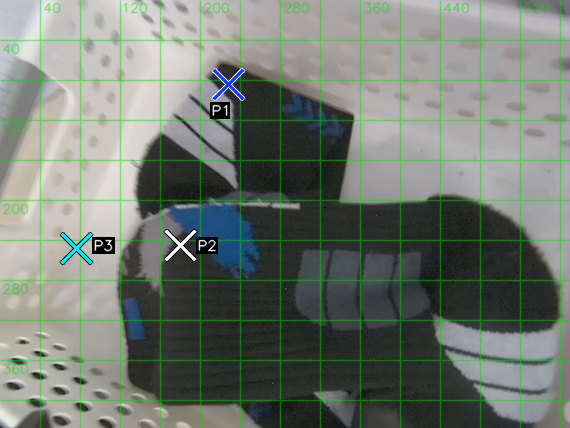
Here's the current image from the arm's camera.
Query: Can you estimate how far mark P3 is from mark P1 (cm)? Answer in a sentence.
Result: The Euclidean distance from mark P1 to mark P3 measures 14.2 cm.
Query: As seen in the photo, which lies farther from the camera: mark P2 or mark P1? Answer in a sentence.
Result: Depth comparison of mark P2 and mark P1: the farther is mark P1.
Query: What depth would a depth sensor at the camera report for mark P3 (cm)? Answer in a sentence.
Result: The distance from the camera to mark P3 is 22.4 cm.
